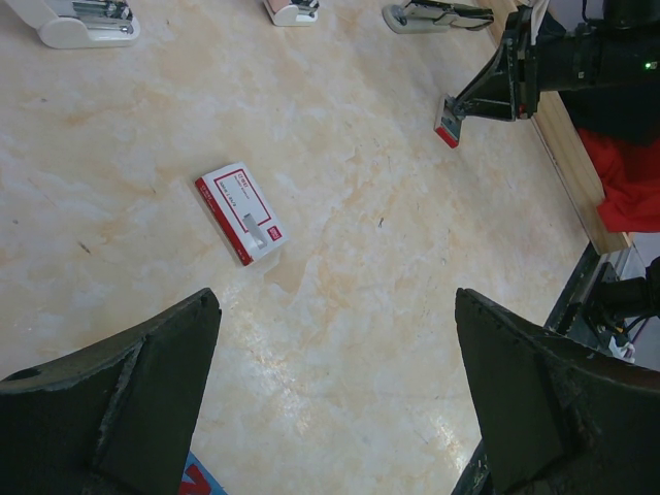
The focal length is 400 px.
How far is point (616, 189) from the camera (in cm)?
69.8
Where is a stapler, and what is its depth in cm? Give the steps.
Pixel: (65, 23)
Endpoints: (28, 24), (138, 24)
Span in the image = 138 - 28 = 110 px
Actual span ≈ 6.6 cm
Depth = focal length · actual span / span in the image = 400 · 6.6 / 110 = 24.0 cm
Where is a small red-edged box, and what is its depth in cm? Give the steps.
Pixel: (232, 195)
Endpoints: (218, 170), (267, 253)
Span in the image = √((267 - 218)² + (253 - 170)²) = 96 px
Actual span ≈ 6.7 cm
Depth = focal length · actual span / span in the image = 400 · 6.7 / 96 = 27.9 cm
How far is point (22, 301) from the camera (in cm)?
20.3
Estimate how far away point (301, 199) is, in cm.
33.8
